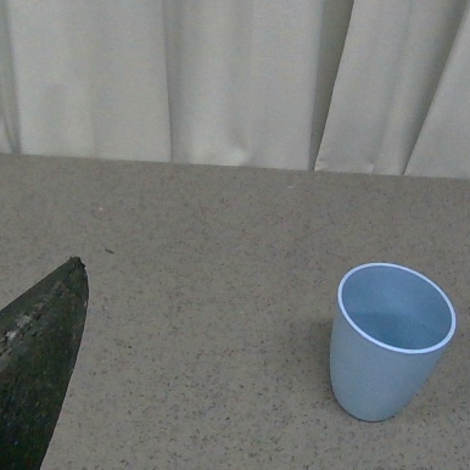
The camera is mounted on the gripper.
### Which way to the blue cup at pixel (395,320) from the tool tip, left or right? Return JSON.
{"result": "right"}

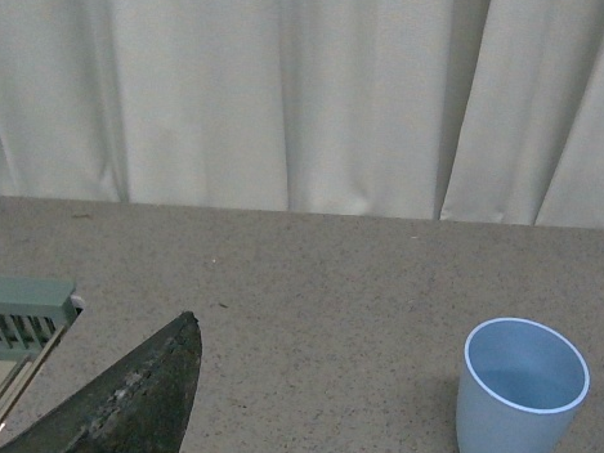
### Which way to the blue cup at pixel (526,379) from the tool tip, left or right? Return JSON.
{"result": "right"}

